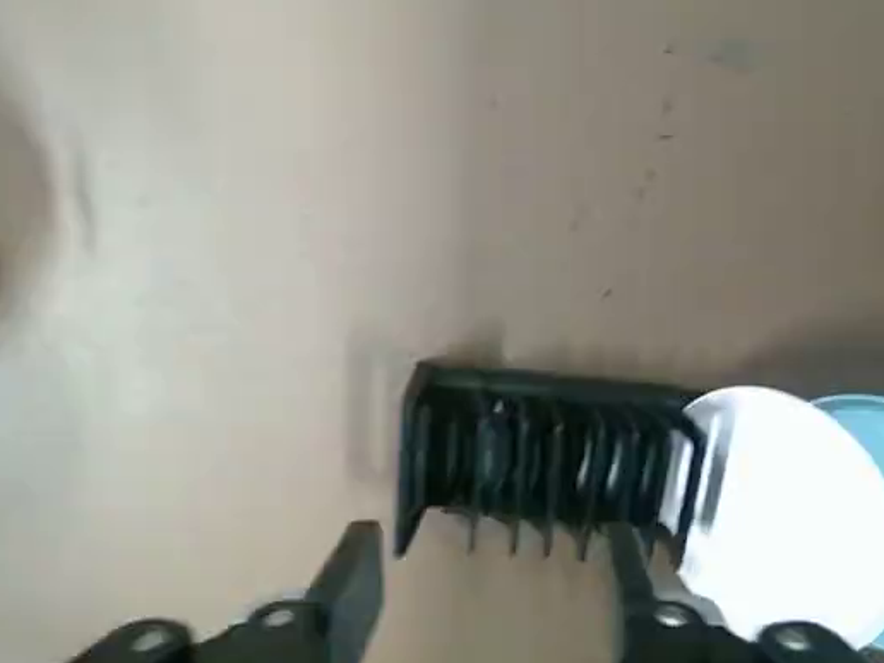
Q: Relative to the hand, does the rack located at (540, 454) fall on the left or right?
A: right
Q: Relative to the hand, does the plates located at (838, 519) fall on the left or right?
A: right
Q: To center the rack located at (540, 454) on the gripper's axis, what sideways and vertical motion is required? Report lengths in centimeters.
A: 1.4 cm to the right, 8.4 cm down
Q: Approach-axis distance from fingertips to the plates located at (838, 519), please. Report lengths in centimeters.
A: 27.7 cm
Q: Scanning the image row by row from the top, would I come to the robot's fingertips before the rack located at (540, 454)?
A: no
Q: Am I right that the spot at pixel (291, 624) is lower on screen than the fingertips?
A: yes
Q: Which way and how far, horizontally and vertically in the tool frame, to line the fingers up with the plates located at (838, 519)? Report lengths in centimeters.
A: 21.4 cm to the right, 11.5 cm down
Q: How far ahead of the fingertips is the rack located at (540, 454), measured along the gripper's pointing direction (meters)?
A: 0.320 m
